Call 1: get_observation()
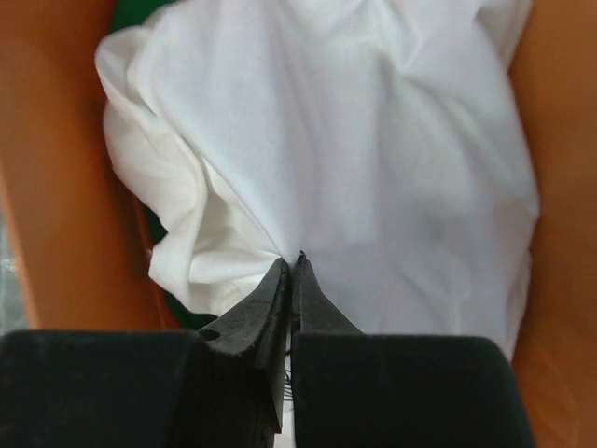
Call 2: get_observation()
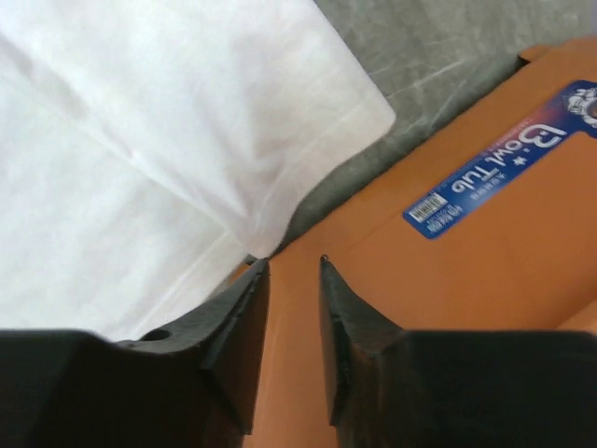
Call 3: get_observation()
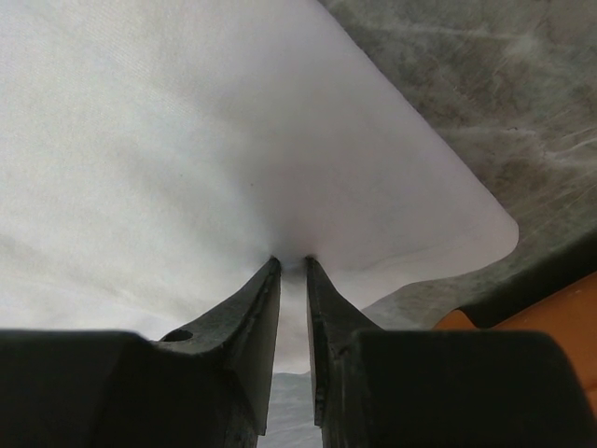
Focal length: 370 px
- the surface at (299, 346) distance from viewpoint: 21 cm
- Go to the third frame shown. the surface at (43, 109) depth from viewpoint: 9 cm
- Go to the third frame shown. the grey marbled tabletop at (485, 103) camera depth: 11 cm
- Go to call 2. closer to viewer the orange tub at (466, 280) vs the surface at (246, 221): The orange tub at (466, 280)
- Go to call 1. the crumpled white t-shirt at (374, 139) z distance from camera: 19 cm
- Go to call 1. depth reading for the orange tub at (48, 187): 17 cm
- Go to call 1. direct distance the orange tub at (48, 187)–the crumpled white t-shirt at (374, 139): 16 cm
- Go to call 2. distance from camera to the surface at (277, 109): 21 cm
